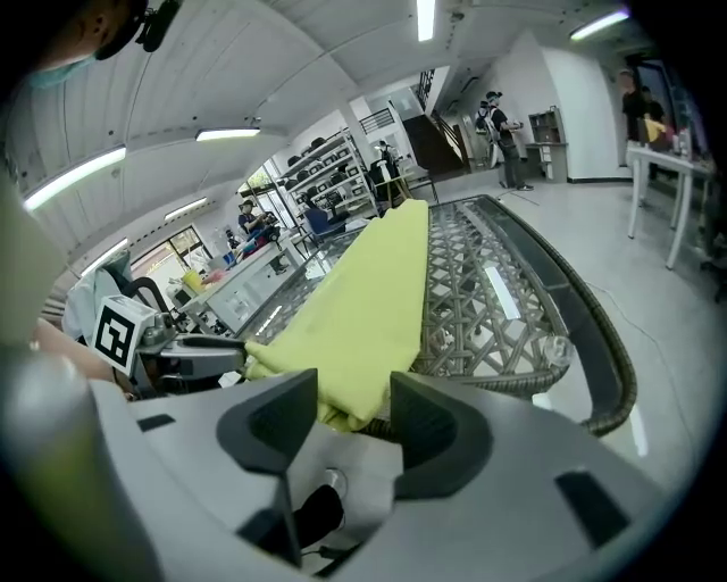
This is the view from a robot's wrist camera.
the point at 452,337 camera depth:
16.9 cm
the point at 198,321 depth from viewpoint:
92.5 cm
the point at 422,290 depth (from camera):
22.1 cm
